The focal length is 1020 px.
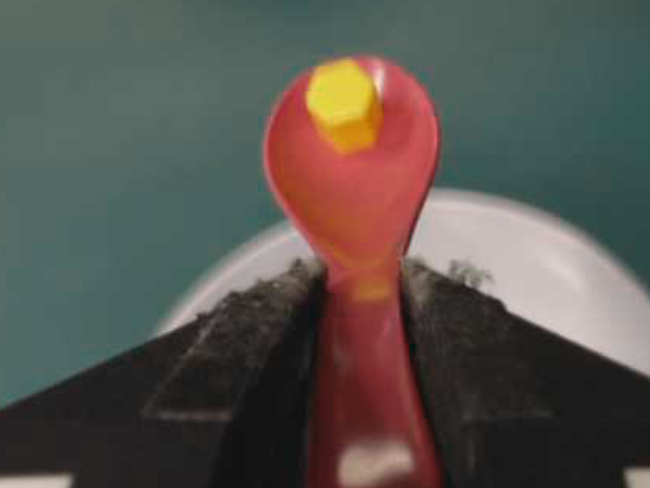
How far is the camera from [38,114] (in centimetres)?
47.0

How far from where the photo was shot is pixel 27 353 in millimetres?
388

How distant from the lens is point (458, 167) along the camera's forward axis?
39.5 cm

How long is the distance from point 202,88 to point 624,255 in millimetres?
203

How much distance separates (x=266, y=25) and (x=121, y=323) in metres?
0.164

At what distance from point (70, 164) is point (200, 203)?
6.9 centimetres

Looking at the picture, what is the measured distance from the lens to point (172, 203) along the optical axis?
417 millimetres

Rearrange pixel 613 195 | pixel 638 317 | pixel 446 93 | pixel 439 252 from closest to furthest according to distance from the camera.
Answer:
pixel 638 317 < pixel 439 252 < pixel 613 195 < pixel 446 93

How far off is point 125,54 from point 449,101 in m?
0.161

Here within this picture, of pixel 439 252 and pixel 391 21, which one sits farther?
pixel 391 21

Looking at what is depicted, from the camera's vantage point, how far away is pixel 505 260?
0.299 meters

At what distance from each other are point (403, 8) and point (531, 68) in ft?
0.238

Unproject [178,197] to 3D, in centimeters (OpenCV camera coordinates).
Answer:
(-5.9, -1.9, 41.8)

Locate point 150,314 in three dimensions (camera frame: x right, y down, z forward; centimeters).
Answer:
(-6.5, 2.6, 38.5)

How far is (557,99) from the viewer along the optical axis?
1.329ft

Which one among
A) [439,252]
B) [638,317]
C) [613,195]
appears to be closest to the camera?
[638,317]

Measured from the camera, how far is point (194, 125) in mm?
442

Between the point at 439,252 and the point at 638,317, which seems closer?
the point at 638,317

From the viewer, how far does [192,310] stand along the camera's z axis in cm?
29.7

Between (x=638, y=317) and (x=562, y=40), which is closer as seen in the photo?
(x=638, y=317)

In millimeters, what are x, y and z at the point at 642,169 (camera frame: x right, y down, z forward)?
(118, -28, 374)

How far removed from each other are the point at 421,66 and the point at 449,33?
0.073 ft

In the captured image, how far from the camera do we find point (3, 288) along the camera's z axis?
0.411m
